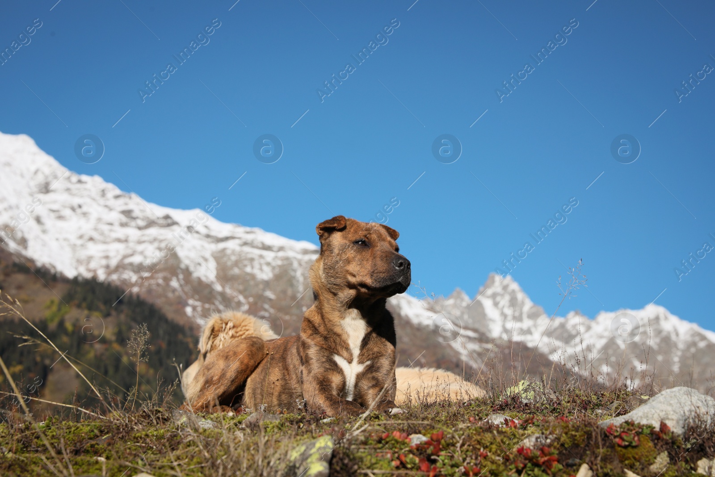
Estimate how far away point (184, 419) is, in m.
4.473
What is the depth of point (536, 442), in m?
4.012
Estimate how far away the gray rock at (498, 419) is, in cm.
514.1
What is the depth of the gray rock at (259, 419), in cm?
469.1
